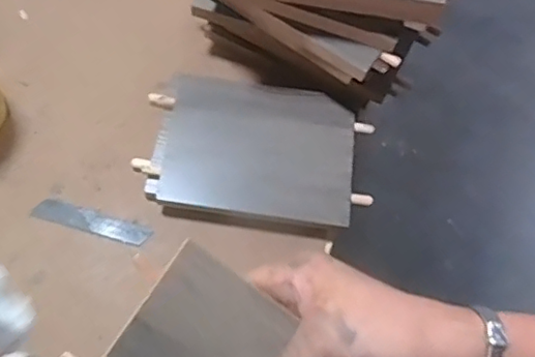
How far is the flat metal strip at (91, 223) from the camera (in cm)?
48.9
